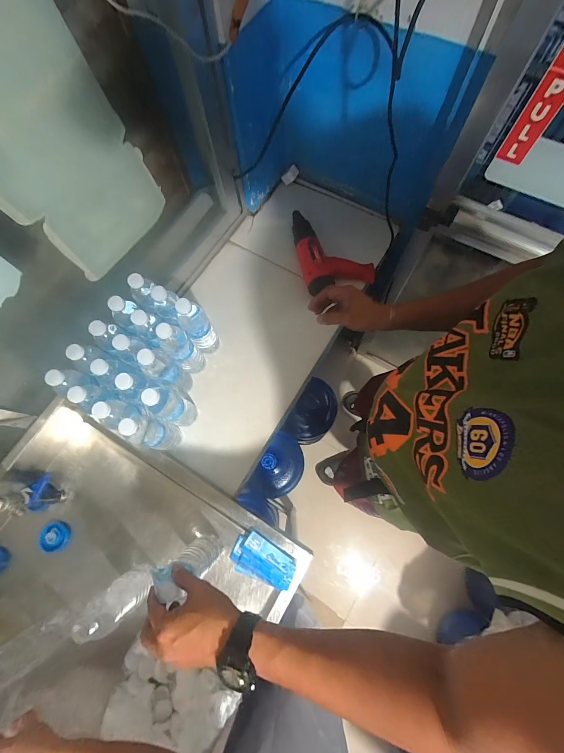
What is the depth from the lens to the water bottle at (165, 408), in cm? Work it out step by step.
Edge pixels: (141, 392), (196, 418)
Real span parallel to the image plane ~ 13.6 cm
Span in the image = sqrt((196 - 141)**2 + (418 - 392)**2) = 61 px
Focal length ~ 310 px
Depth = focal length * real span / span in the image = 310 * 13.6 / 61 = 69.1 cm
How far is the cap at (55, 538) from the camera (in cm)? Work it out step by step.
Edge pixels: (39, 536), (71, 536)
Real span parallel to the image plane ~ 7.2 cm
Span in the image = 71 - 39 = 32 px
Depth = focal length * real span / span in the image = 310 * 7.2 / 32 = 69.8 cm
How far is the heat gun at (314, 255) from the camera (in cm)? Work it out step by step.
Edge pixels: (292, 212), (373, 281)
Real span parallel to the image plane ~ 32.0 cm
Span in the image = sqrt((373 - 292)**2 + (281 - 212)**2) = 106 px
Depth = focal length * real span / span in the image = 310 * 32.0 / 106 = 93.6 cm
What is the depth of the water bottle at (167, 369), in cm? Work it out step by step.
Edge pixels: (136, 352), (189, 391)
Real span parallel to the image plane ~ 15.3 cm
Span in the image = sqrt((189 - 136)**2 + (391 - 352)**2) = 66 px
Depth = focal length * real span / span in the image = 310 * 15.3 / 66 = 71.9 cm
